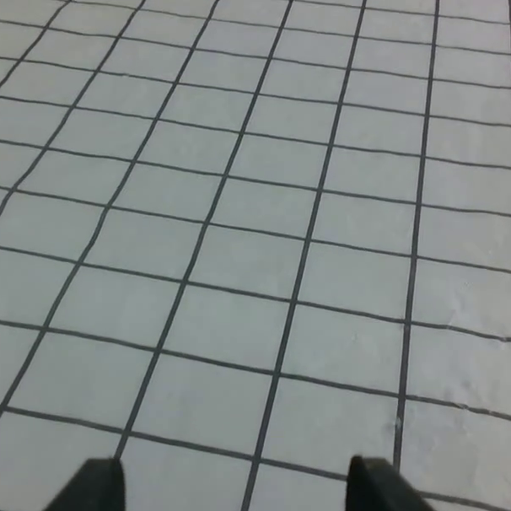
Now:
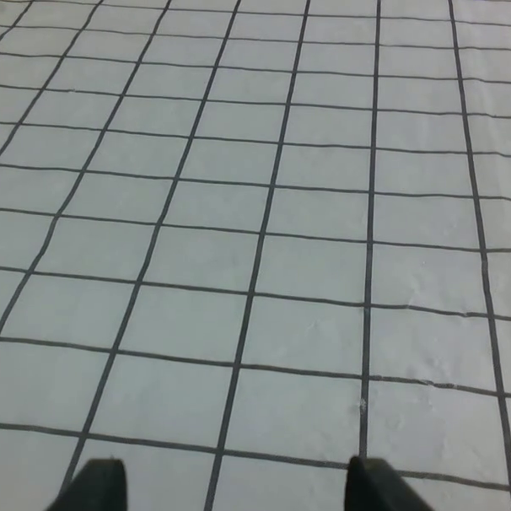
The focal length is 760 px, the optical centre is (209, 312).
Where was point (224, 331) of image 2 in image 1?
[266, 338]
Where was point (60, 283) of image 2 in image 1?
[108, 277]
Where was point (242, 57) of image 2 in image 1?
[296, 50]
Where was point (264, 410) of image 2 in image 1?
[301, 421]
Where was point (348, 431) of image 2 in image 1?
[382, 449]
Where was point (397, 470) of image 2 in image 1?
[428, 493]
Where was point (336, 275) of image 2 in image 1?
[379, 288]
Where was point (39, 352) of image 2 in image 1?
[85, 346]
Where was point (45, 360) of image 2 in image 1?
[91, 354]
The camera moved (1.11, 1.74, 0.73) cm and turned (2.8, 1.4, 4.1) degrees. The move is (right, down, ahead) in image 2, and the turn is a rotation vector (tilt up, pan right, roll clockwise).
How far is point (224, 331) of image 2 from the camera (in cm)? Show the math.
Match in image 1: (266, 338)
Lens distortion: small
Without the rotation = (266, 338) rotated by (-2.8, -1.4, -4.1) degrees = (251, 372)
Parallax in y = 372 - 331 = 41 px
Pixels from centre = 372 - 312 = 60 px
Depth = (focal length · move down - pixels from centre · move ahead) / parallax = (760 · 1.74 - 60 · 0.73) / 41 = (1322.4 - 43.8) / 41 = 1278.6 / 41 = 31.2 cm
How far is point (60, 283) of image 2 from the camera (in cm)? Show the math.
Match in image 1: (108, 277)
Lens distortion: small
Without the rotation = (108, 277) rotated by (-2.8, -1.4, -4.1) degrees = (88, 322)
Parallax in y = 322 - 283 = 39 px
Pixels from centre = 322 - 312 = 10 px
Depth = (focal length · move down - pixels from centre · move ahead) / parallax = (760 · 1.74 - 10 · 0.73) / 39 = (1322.4 - 7.3) / 39 = 1315.1 / 39 = 33.7 cm
